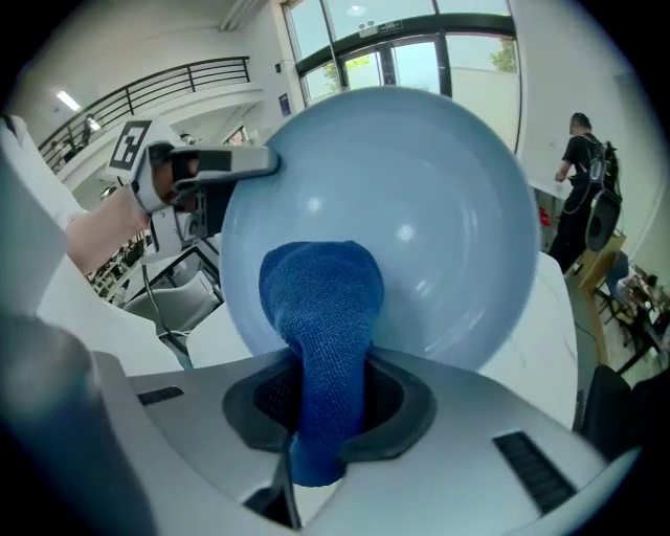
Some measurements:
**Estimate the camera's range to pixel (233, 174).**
12.2 centimeters

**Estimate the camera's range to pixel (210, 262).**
80.6 centimeters

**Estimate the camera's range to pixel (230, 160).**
11.2 centimeters

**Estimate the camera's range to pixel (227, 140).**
445.3 centimeters

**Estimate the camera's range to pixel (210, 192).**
14.1 centimeters

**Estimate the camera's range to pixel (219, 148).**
10.3 centimeters

